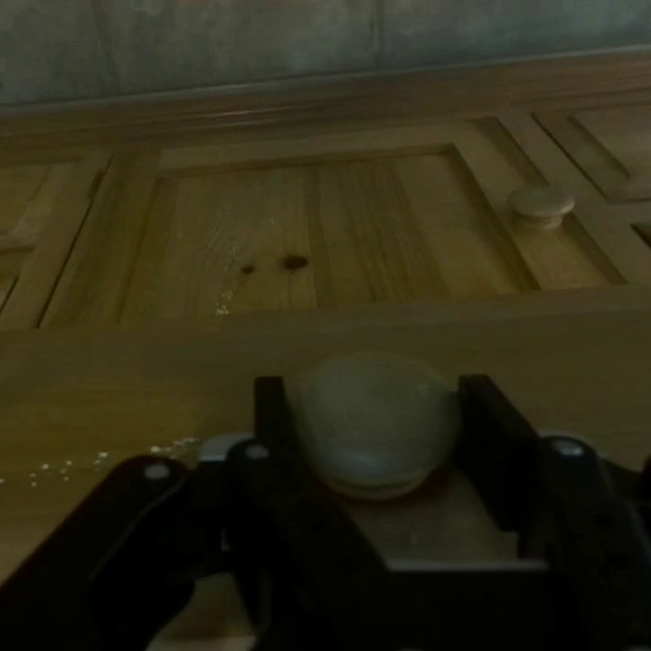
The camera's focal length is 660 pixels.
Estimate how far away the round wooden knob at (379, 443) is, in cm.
17.3
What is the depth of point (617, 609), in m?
0.076
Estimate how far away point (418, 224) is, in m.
0.502
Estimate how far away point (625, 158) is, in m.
0.546
